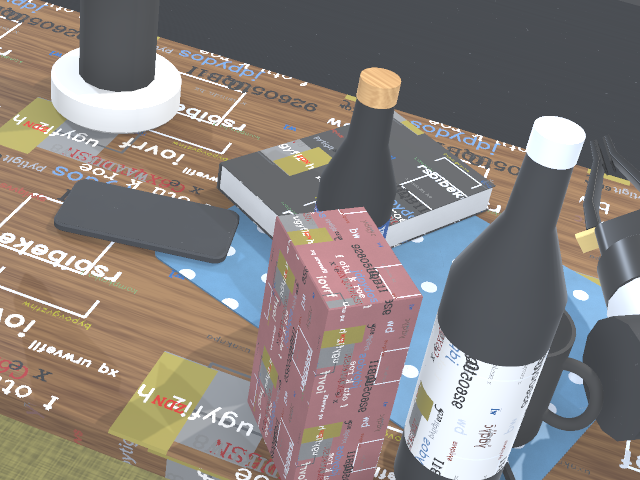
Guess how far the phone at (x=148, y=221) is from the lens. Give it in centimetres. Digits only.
96.8
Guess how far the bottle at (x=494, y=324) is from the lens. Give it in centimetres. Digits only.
65.5
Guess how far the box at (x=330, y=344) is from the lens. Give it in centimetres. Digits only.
67.0
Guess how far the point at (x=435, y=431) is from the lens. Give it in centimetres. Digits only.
72.3
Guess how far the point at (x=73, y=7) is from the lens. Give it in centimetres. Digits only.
148.1
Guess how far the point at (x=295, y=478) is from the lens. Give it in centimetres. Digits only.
74.4
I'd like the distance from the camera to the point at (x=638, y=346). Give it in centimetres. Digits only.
76.0
